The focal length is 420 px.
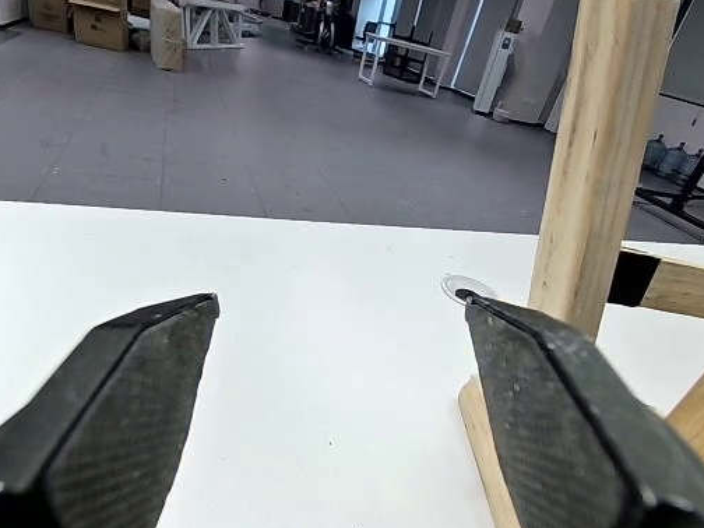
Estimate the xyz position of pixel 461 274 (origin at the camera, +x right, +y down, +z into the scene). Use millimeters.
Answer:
(118, 12, 453)

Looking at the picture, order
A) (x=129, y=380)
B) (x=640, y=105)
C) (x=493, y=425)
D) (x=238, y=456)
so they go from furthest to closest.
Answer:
(x=238, y=456), (x=640, y=105), (x=493, y=425), (x=129, y=380)

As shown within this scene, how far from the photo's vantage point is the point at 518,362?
2.84 inches

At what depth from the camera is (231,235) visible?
0.409 m

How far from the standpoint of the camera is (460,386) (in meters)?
0.302

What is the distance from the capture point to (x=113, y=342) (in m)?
0.067

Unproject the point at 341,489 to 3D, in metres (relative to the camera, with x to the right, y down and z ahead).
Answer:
(-0.005, 0.116, 0.211)

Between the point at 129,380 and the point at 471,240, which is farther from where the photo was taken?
the point at 471,240

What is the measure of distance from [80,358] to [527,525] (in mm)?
76

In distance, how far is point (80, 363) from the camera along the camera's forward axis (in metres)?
0.063

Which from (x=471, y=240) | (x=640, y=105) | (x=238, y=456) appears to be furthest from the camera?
(x=471, y=240)

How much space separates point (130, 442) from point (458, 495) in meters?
0.211

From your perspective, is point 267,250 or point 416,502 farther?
point 267,250

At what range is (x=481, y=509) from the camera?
220 millimetres

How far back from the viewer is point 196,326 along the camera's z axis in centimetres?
9.0

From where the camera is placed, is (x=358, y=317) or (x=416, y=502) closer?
(x=416, y=502)

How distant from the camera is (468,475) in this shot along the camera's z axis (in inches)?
9.35

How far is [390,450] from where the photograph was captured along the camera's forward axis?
0.785 feet

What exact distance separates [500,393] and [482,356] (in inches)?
0.44

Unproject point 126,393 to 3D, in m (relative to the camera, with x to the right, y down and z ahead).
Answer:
(-0.034, 0.019, 0.062)

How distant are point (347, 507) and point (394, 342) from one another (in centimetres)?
14.2

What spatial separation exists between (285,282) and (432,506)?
0.688ft
